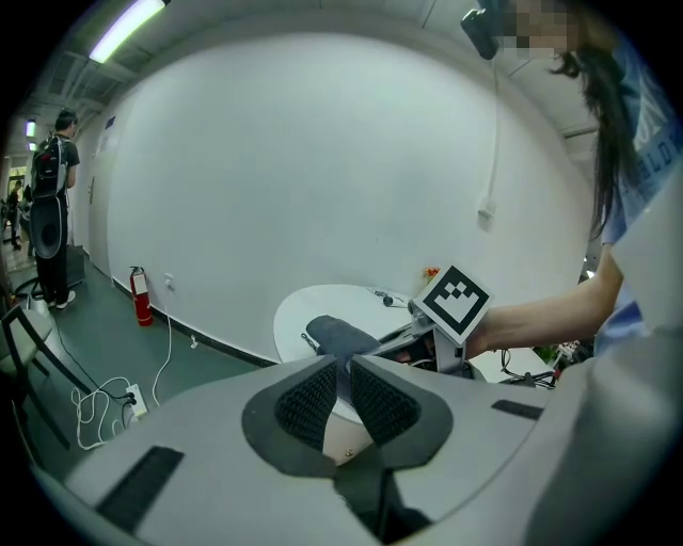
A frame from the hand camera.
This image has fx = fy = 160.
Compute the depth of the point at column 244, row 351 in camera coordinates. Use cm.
92.8
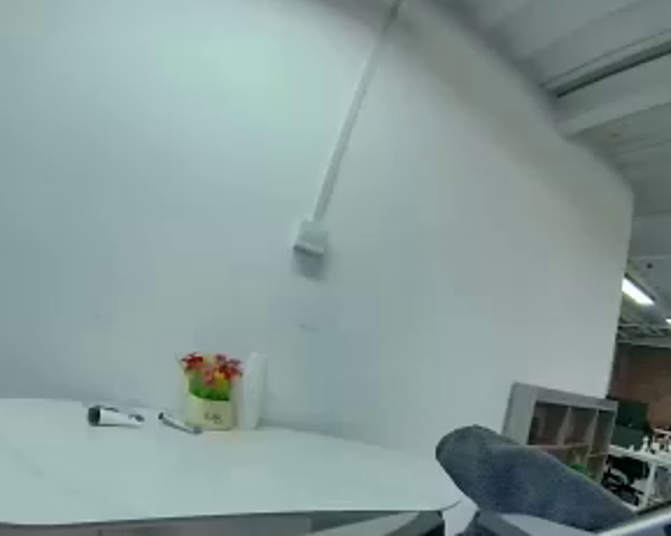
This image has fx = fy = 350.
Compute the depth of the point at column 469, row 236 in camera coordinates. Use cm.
134.7
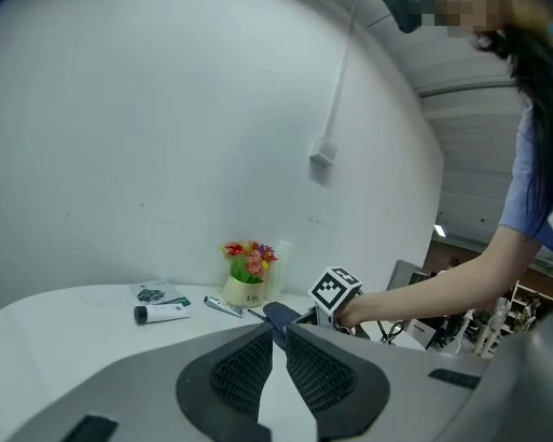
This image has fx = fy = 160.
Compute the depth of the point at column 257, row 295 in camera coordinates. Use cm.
44.9
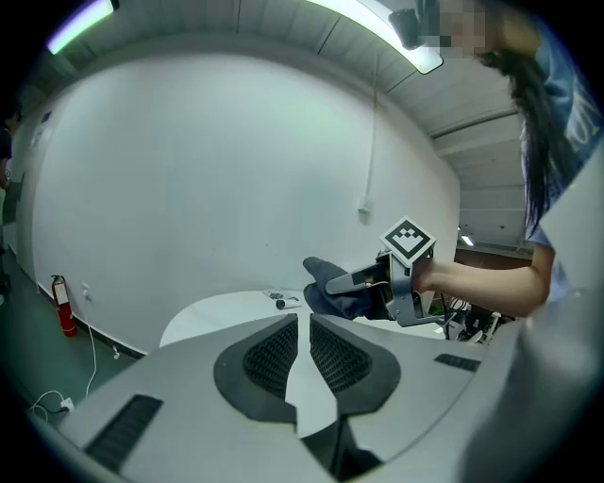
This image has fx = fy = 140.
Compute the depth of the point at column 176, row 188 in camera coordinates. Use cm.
52.8
